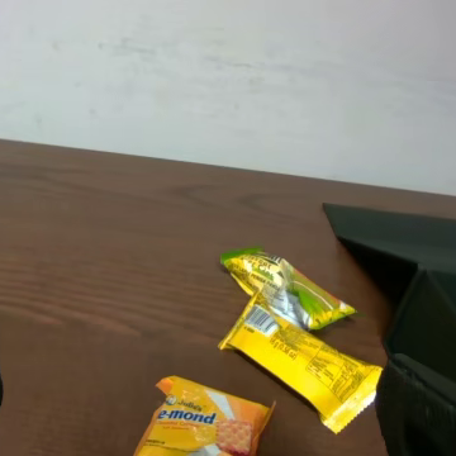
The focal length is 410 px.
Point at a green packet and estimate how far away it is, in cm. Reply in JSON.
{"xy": [303, 303], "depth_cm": 33.0}
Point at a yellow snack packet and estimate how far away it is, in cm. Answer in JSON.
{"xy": [328, 375], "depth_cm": 27.2}
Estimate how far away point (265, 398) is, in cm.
28.7
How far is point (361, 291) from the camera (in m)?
0.398
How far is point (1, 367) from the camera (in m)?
0.285
